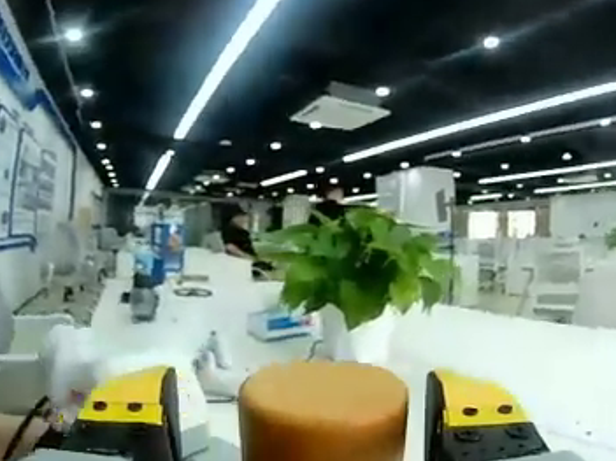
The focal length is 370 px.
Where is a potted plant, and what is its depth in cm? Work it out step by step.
Location: (355, 267)
Edges: (311, 310), (408, 227)
Size in pixels = sqrt((408 - 311)^2 + (310 - 227)^2) = 128 px
Physical size ≈ 23.3 cm
Distance from the camera = focal length * physical size / size in pixels = 370 * 23.3 / 128 = 67.4 cm
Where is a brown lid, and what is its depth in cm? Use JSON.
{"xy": [329, 428], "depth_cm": 7.4}
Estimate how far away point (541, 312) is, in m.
2.222
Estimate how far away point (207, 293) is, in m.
1.247
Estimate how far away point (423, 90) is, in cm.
378.3
